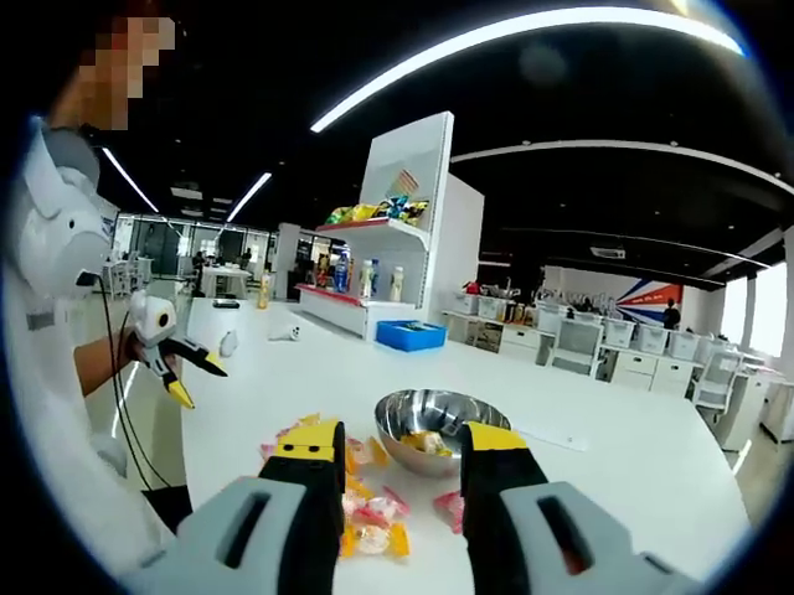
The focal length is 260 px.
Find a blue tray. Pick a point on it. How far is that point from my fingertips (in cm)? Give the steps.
Where the fingertips would meet: at (431, 405), depth ≈ 12.8 cm
Blue tray: at (392, 334), depth ≈ 106.7 cm
Forward = object depth − fingertip depth = 106.7 − 12.8 = 93.9 cm
Right of the fingertips ≈ -8.0 cm
Down from the fingertips ≈ 9.0 cm
Distance = √(forward² + right² + down²) = √(93.9² + (-8.0)² + 9.0²) = 94.7 cm
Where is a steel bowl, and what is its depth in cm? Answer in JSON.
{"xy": [403, 412], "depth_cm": 40.4}
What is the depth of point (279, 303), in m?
1.725
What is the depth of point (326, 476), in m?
0.061
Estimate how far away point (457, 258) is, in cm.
337.7
